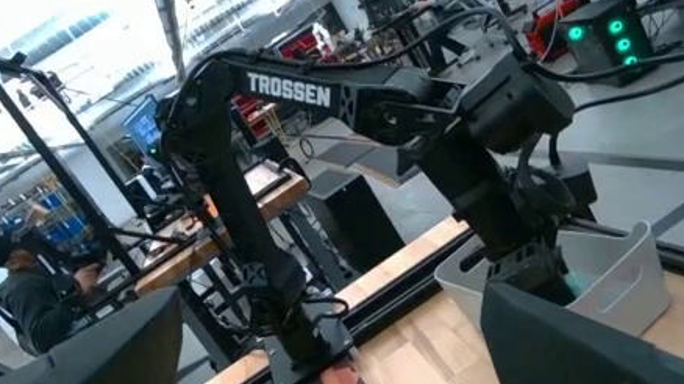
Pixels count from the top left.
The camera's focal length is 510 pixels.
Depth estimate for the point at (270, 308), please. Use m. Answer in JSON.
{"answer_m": 0.67}
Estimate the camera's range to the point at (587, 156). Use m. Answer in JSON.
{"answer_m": 2.78}
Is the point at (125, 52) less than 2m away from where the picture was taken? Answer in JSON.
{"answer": false}
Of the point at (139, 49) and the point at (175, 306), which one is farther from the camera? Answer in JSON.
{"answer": "point at (139, 49)"}
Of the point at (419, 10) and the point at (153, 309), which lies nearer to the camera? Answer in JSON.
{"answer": "point at (153, 309)"}
